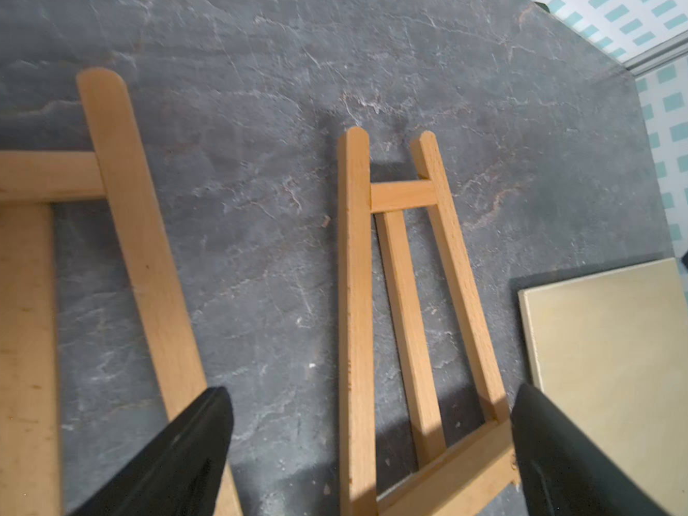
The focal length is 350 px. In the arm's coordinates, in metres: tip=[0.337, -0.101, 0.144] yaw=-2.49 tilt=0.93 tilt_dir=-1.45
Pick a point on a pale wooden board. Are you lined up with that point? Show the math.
Pale wooden board: pixel (610, 338)
Where the gripper would land if it went straight down: (242, 364)
Error right in the image ≈ 0.433 m
Error up in the image ≈ 0.003 m
Image right, in the arm's axes = (cos(yaw), sin(yaw)) = (cos(-2.49), sin(-2.49)) = (-0.795, -0.606)
Image up, in the arm's axes = (-sin(yaw), cos(yaw)) = (0.606, -0.795)
Move = error right · image right + error up · image up = 0.433 · (-0.795, -0.606) + 0.003 · (0.606, -0.795) = (-0.342, -0.265) m
Target = tip + move = (0.337, -0.101) + (-0.342, -0.265) = (-0.005, -0.366) m
Distance to move = √((-0.342)² + (-0.265)²) = 0.433 m
Lined up (within 0.02 m)? 0.433 ≥ 0.02, so no
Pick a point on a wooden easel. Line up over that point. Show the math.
Wooden easel: pixel (462, 476)
Where the gripper would land if it went straight down: (242, 364)
Error right in the image ≈ 0.138 m
Error up in the image ≈ -0.069 m
Image right, in the arm's axes = (cos(yaw), sin(yaw)) = (cos(-2.49), sin(-2.49)) = (-0.795, -0.606)
Image up, in the arm's axes = (-sin(yaw), cos(yaw)) = (0.606, -0.795)
Move = error right · image right + error up · image up = 0.138 · (-0.795, -0.606) + (-0.069) · (0.606, -0.795) = (-0.152, -0.029) m
Target = tip + move = (0.337, -0.101) + (-0.152, -0.029) = (0.185, -0.130) m
Distance to move = √((-0.152)² + (-0.029)²) = 0.155 m
Already lined up (within 0.02 m)? 0.155 ≥ 0.02, so no
